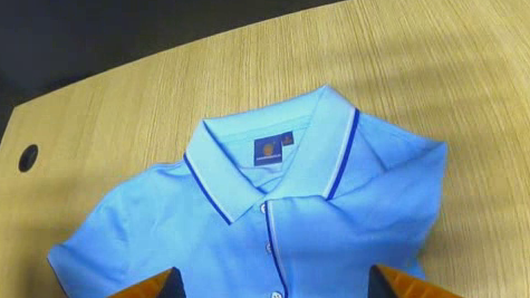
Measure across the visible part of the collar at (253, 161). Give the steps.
Actual size ≈ 15.8 cm
Opposite edges: (195, 178), (354, 134)
Apparent size = √((354 − 195)² + (178 − 134)²) = 165 px
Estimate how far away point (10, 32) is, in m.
0.38
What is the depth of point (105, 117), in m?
0.47
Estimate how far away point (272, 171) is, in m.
0.32
